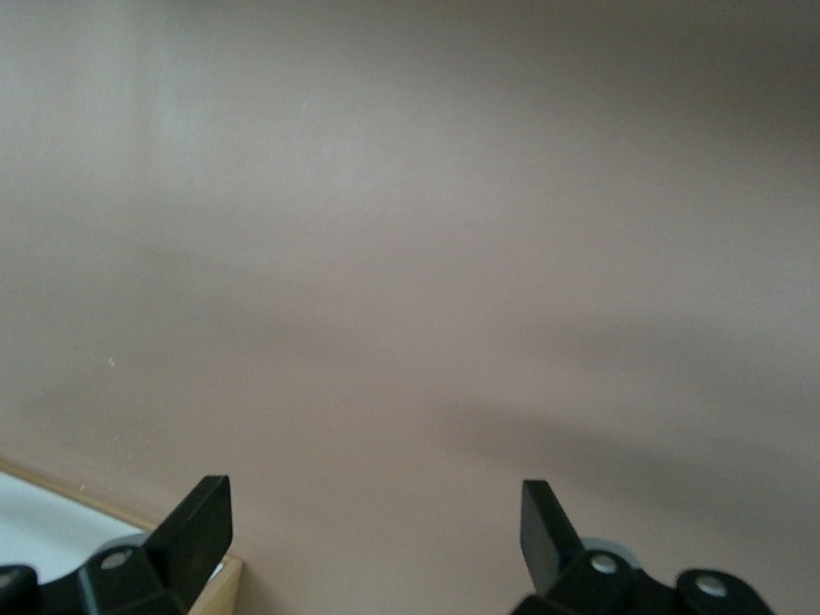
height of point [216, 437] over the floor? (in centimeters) Point [216, 437] is 0.0cm above the floor.
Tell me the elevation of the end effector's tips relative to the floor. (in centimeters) The tool tip's height over the floor is 22.3cm.
